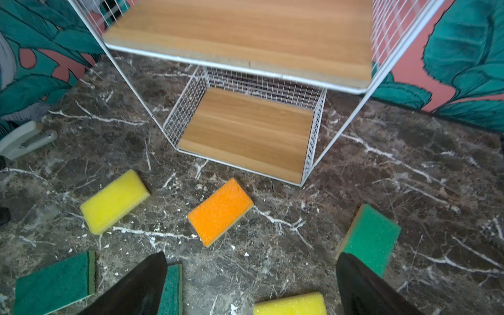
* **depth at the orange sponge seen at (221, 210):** 347 mm.
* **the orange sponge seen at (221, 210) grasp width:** 69 mm.
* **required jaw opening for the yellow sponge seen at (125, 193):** 73 mm.
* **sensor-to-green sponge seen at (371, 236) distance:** 322 mm.
